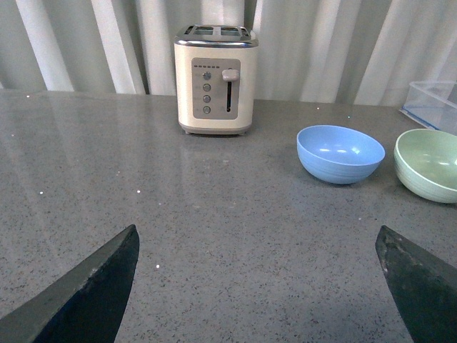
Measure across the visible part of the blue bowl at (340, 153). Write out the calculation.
True size ≈ 12.1 cm
Edges: (296, 147), (380, 163)
Apparent size = √((380 − 296)² + (163 − 147)²) = 86 px
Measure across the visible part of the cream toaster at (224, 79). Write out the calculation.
True size ≈ 14.1 cm
Edges: (176, 78), (254, 80)
Apparent size = √((254 − 176)² + (80 − 78)²) = 78 px
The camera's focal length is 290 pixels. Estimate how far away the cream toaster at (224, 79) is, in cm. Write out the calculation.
Depth = focal length × true size ÷ apparent size = 290 × 14.1 ÷ 78 = 52.4 cm
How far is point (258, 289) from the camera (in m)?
0.29
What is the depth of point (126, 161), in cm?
48.6
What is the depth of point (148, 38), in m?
0.70
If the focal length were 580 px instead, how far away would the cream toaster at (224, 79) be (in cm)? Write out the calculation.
Depth = focal length × true size ÷ apparent size = 580 × 14.1 ÷ 78 = 104.8 cm
